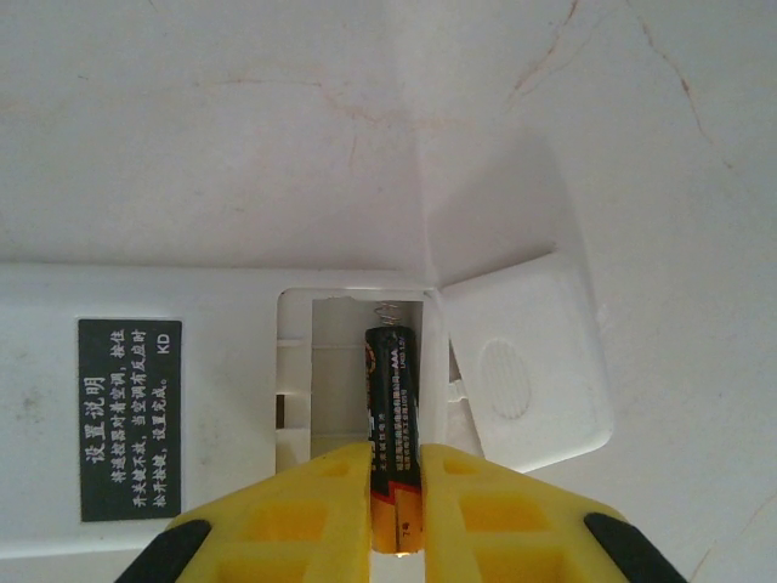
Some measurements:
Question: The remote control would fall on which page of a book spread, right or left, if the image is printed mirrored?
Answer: right

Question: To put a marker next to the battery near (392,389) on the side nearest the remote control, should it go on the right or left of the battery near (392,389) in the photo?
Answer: left

